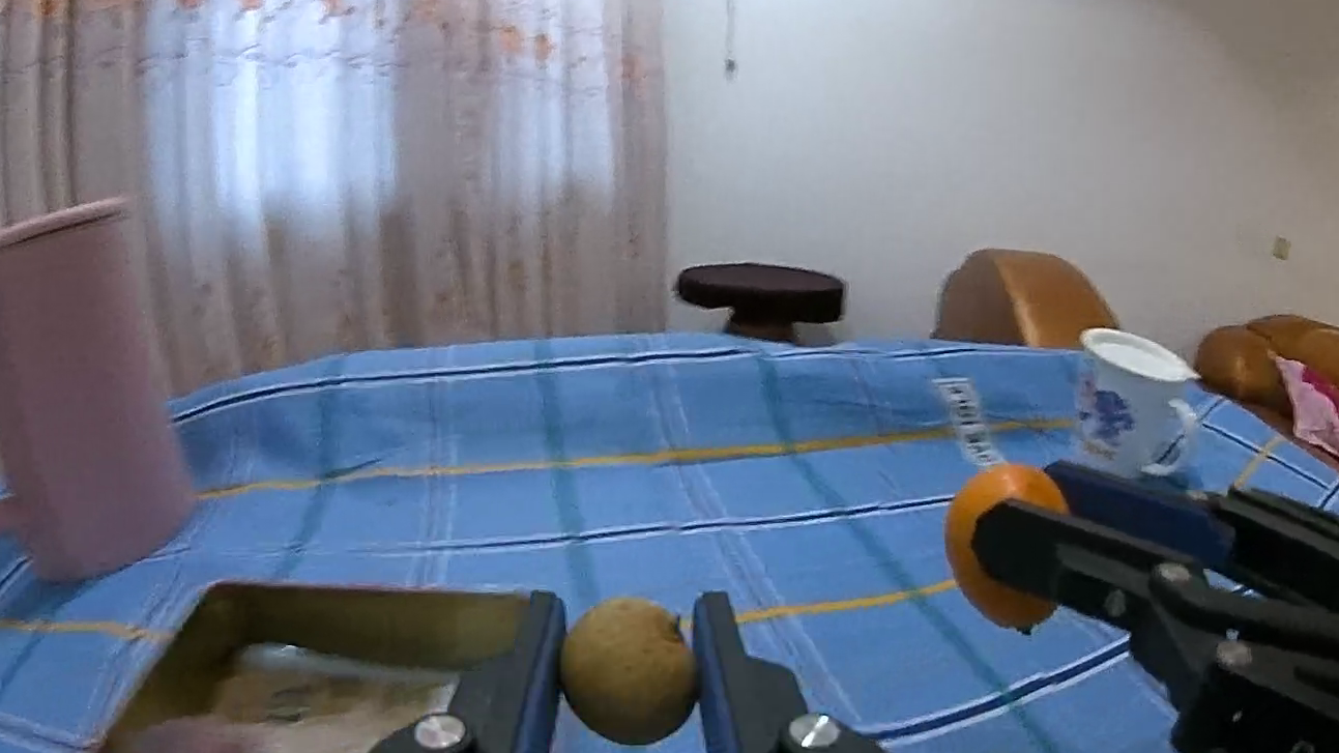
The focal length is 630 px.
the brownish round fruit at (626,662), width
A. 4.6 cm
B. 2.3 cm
B
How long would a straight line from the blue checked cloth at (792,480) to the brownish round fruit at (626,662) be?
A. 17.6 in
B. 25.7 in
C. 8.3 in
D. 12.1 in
D
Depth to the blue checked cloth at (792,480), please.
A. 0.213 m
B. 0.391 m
B
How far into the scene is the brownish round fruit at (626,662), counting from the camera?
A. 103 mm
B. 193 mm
A
